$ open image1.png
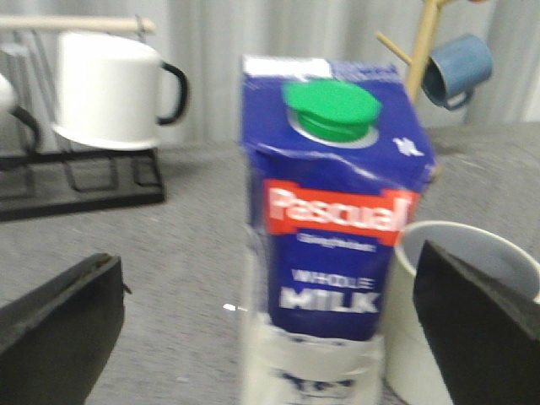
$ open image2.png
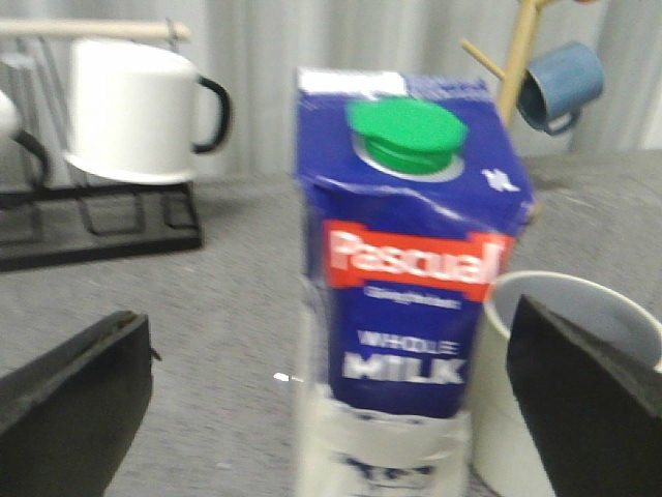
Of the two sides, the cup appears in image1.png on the left.
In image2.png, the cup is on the left.
